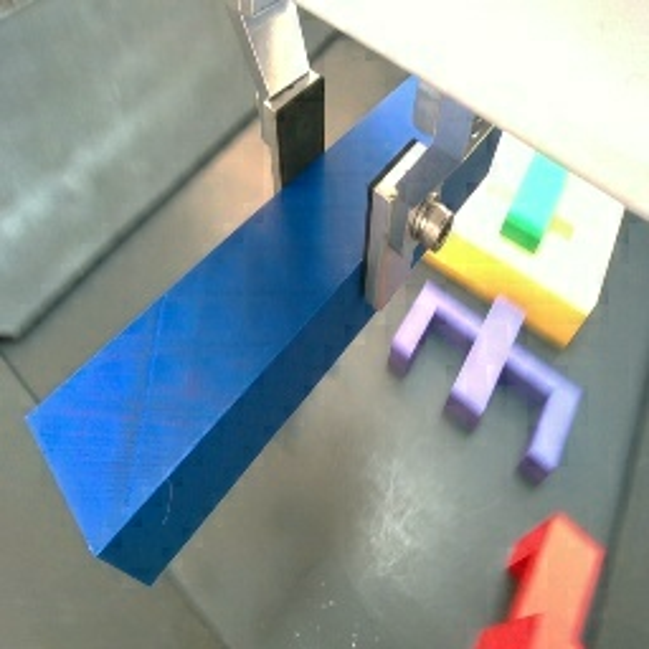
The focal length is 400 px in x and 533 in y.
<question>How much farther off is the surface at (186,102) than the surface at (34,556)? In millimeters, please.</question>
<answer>roughly 246 mm</answer>
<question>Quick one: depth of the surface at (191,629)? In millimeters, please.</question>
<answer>roughly 289 mm</answer>
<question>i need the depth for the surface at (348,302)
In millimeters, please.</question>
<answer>roughly 123 mm</answer>
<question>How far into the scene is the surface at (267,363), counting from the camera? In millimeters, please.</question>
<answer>roughly 102 mm</answer>
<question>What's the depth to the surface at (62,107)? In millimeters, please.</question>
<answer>roughly 445 mm</answer>
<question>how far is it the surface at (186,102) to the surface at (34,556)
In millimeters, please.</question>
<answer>roughly 424 mm</answer>
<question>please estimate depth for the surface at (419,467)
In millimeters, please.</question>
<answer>roughly 354 mm</answer>
